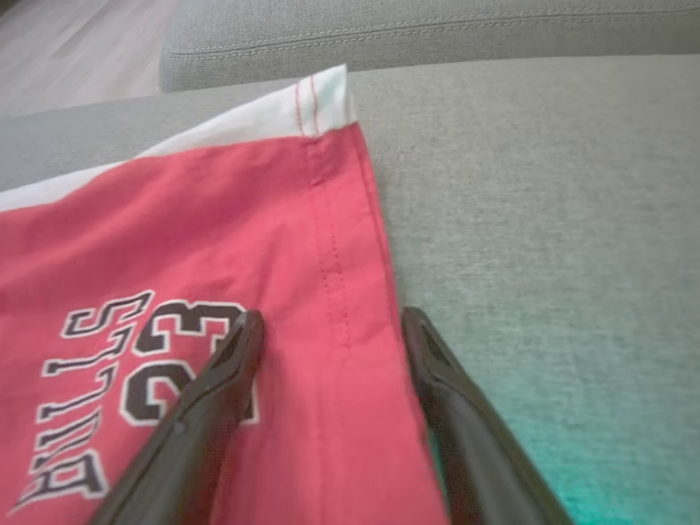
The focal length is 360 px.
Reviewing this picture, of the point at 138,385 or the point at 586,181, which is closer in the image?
the point at 138,385

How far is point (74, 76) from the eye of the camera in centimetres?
114.2

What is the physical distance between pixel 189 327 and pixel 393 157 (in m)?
0.098

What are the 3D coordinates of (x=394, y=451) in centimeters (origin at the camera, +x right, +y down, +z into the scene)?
(0.9, 3.9, 7.2)

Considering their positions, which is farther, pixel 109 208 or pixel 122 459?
pixel 109 208

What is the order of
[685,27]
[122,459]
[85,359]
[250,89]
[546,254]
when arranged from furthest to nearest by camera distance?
[685,27], [250,89], [546,254], [85,359], [122,459]

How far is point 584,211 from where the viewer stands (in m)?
0.119

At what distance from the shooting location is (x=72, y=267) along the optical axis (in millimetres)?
101

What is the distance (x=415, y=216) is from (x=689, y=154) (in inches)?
4.05

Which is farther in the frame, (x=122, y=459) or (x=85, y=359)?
(x=85, y=359)

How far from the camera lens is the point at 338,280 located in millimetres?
102

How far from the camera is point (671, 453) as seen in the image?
0.250ft

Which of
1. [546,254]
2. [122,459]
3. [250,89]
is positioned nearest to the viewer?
[122,459]

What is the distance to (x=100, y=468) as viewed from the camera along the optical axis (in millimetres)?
67

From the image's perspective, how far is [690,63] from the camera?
18.3 cm

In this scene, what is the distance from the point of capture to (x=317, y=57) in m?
0.331

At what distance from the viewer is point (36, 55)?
130.9cm

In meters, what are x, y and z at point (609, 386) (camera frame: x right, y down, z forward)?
(0.062, 0.029, 0.086)

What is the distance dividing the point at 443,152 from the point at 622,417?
0.103 metres

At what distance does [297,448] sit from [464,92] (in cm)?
16.7

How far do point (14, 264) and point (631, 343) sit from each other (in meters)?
0.176

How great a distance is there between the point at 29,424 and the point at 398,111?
0.568 ft

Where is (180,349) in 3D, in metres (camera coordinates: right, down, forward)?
(-0.043, 0.022, 0.086)
